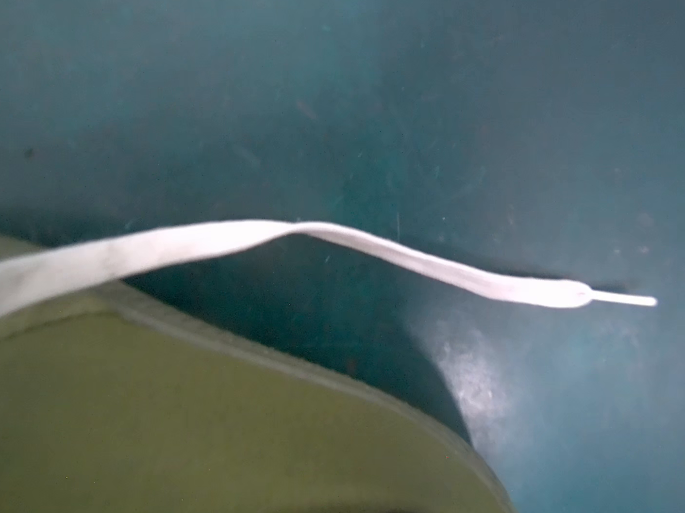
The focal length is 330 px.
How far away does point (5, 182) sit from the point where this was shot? 4.5 inches
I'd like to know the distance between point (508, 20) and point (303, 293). 4.3 inches
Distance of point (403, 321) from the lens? 4.6 inches
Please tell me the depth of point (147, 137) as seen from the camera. 4.4 inches
